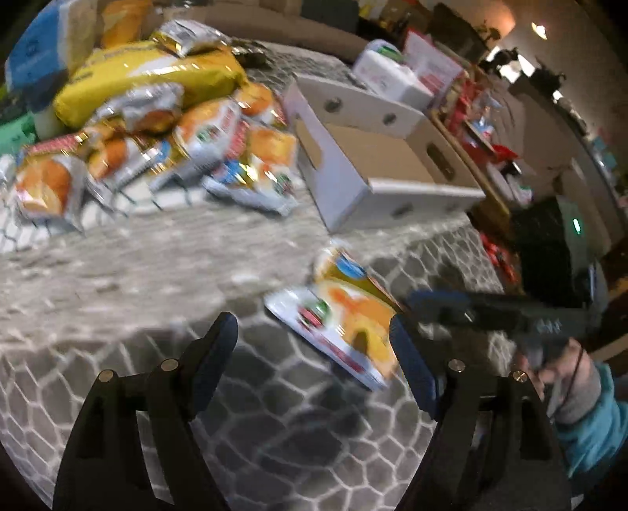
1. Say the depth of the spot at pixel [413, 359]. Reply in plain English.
Approximately 84mm.
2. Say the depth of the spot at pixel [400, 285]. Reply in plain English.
Approximately 220mm.
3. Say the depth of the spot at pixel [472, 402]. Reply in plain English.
Approximately 51mm.
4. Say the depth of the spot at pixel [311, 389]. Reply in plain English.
Approximately 146mm.
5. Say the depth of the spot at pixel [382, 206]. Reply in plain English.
Approximately 195mm.
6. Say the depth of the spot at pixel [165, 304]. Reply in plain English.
Approximately 134mm.
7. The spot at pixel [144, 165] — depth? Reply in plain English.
It's roughly 156mm from the lens.
